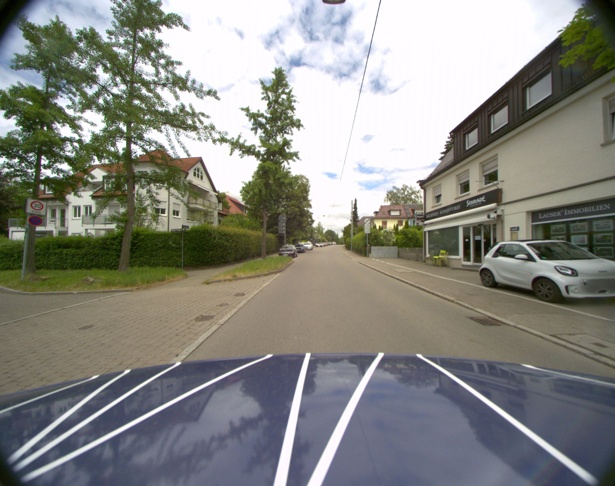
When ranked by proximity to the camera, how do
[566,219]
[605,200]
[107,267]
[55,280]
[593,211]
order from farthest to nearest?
[107,267], [55,280], [566,219], [593,211], [605,200]

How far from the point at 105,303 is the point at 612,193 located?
49.5 feet

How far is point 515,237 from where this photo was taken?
9323mm

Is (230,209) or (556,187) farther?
(230,209)

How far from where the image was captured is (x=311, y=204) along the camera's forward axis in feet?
113

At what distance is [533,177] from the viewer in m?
8.59

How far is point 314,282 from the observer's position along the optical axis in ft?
31.3

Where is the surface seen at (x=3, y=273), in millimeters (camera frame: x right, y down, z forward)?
(-16292, 1510, 11521)

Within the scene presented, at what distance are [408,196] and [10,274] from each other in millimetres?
73567

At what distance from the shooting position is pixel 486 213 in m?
10.6

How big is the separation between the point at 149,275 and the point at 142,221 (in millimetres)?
8538

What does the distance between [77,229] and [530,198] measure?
3528 cm

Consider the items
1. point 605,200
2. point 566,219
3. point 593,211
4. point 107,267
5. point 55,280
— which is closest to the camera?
point 605,200

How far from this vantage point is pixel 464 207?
12370 millimetres

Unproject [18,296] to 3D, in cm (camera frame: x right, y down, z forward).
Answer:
(-983, 172, 731)

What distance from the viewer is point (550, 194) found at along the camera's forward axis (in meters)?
7.96

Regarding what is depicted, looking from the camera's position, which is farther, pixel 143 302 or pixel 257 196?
pixel 257 196

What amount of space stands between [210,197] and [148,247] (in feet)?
55.3

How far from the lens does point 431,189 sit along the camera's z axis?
1629 centimetres

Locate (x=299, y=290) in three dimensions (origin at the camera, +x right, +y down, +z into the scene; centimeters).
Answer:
(-35, 166, 802)

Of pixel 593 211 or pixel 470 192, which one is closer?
pixel 593 211

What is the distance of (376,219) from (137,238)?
50757mm

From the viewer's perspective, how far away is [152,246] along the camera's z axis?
12981 millimetres
